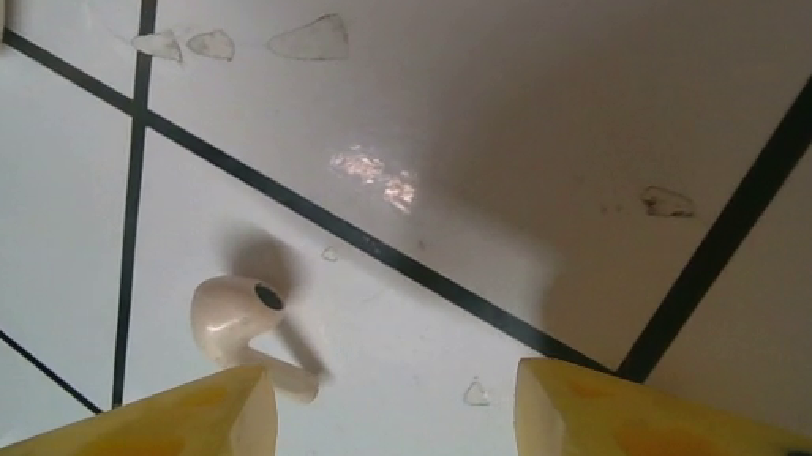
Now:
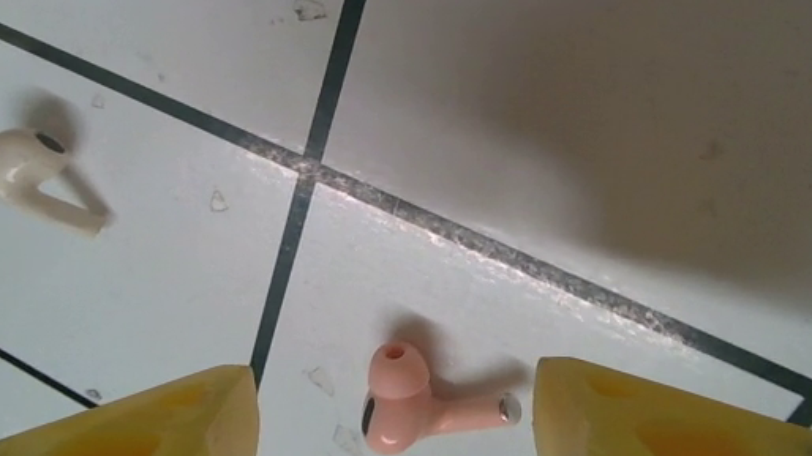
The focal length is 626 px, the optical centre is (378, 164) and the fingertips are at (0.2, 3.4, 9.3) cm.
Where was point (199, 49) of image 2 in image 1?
[484, 221]
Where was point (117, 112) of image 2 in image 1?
[353, 269]
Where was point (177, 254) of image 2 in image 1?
[409, 437]
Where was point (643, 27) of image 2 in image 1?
out of view
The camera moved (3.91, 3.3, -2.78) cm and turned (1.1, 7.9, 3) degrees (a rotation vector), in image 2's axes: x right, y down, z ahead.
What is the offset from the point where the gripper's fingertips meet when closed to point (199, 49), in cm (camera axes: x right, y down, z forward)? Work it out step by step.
Match in image 1: (484, 221)
Lens distortion: small
Corrected for the turn = (484, 221) rotated by (-1.1, -7.9, -3) degrees = (400, 229)
Parallax in x = 400 − 199 = 201 px
Pixels from centre = 400 − 378 = 22 px
Depth = (focal length × move right − pixels from centre × move ahead) ÷ parallax = (626 × 3.91 − 22 × (-2.78)) ÷ 201 = (2447.66 − (-61.16)) ÷ 201 = 2508.82 ÷ 201 = 12.5 cm
Right of the camera = (x − centre x) × depth ÷ focal length = (199 − 378) × 12.5 ÷ 626 = -3.6 cm
Down from the camera = (y − centre y) × depth ÷ focal length = (49 − 164) × 12.5 ÷ 626 = -2.3 cm
Offset = (right, down, depth) − fingertips = (-3.6, -2.3, 12.5) − (0.2, 3.4, 9.3) = (-3.8, -5.7, 3.2) cm
Would the fingertips close on that exact spot? no
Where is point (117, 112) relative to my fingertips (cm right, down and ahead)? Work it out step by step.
Match in image 1: (353, 269)
Lens distortion: small
Corrected for the turn = (353, 269) rotated by (-1.1, -7.9, -3) degrees = (271, 287)
Parallax in y = 287 − 112 = 175 px
Pixels from centre = 287 − 164 = 123 px
Depth = (focal length × move down − pixels from centre × move ahead) ÷ parallax = (626 × 3.3 − 123 × (-2.78)) ÷ 175 = (2065.8 − (-341.94)) ÷ 175 = 2407.74 ÷ 175 = 13.8 cm
Right of the camera = (x − centre x) × depth ÷ focal length = (117 − 378) × 13.8 ÷ 626 = -5.8 cm
Down from the camera = (y − centre y) × depth ÷ focal length = (112 − 164) × 13.8 ÷ 626 = -1.1 cm
Offset = (right, down, depth) − fingertips = (-5.8, -1.1, 13.8) − (0.2, 3.4, 9.3) = (-6.0, -4.5, 4.5) cm
Would the fingertips close on that exact spot? no
